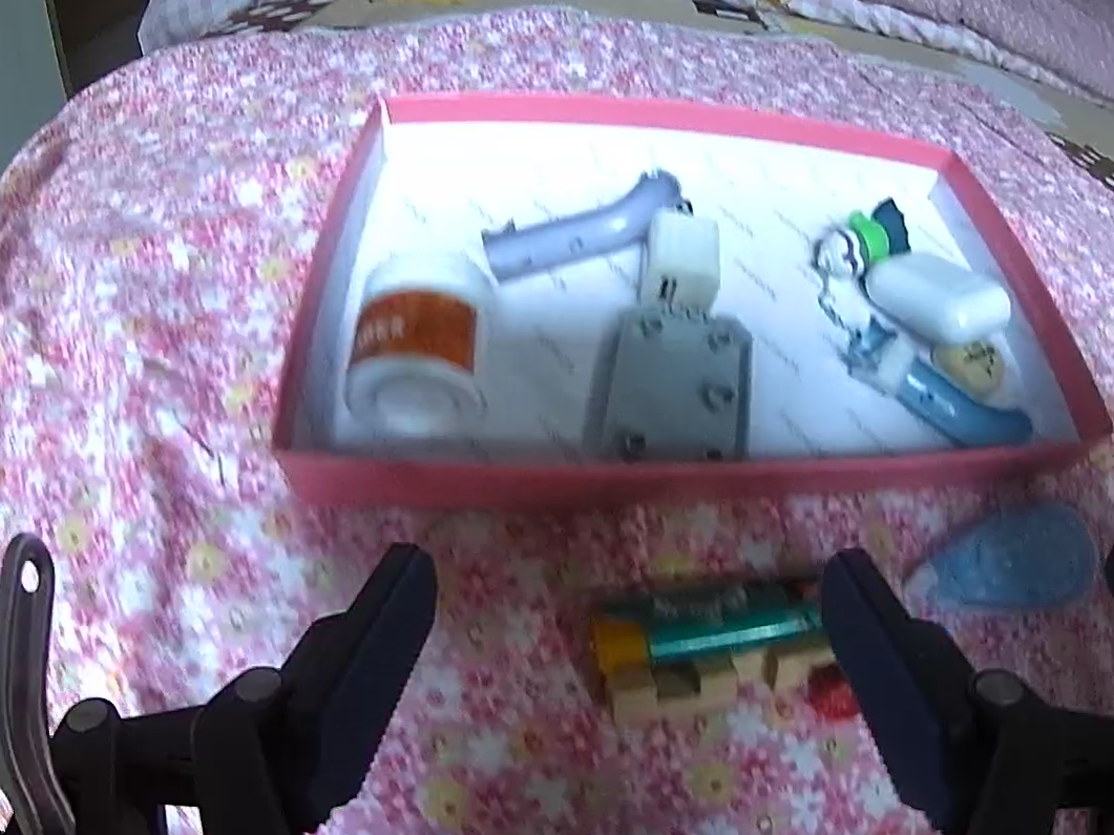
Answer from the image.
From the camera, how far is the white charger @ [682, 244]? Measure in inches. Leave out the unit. 8.5
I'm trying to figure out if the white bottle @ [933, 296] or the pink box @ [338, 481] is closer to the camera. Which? pink box
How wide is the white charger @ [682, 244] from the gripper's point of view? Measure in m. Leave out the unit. 0.026
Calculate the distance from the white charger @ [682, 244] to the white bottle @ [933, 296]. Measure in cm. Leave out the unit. 9.5
